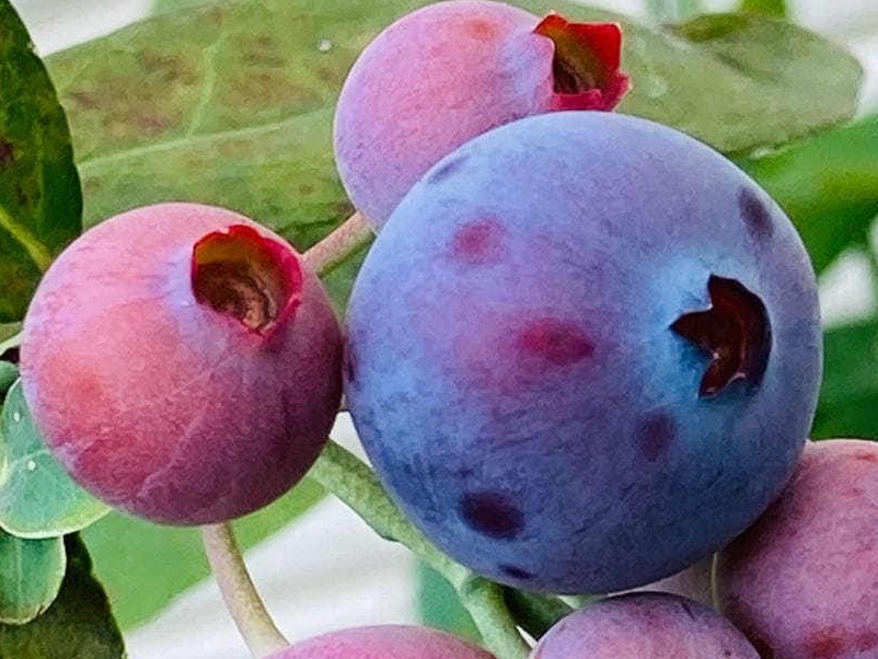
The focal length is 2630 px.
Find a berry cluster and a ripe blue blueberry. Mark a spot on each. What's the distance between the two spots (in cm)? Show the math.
Berry cluster: at (552, 474), depth ≈ 8.0 cm
Ripe blue blueberry: at (584, 351), depth ≈ 7.9 cm
Offset across the image ≈ 0.4 cm
Depth offset = 8.0 − 7.9 = 0.1 cm
Straight-line distance = √(offset across the image² + depth offset²) = √(0.4² + 0.1²) = 0.4 cm
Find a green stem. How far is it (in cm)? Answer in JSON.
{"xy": [403, 532], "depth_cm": 9.2}
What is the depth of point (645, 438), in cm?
8.0
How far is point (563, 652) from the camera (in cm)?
8.2
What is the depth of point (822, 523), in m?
0.09
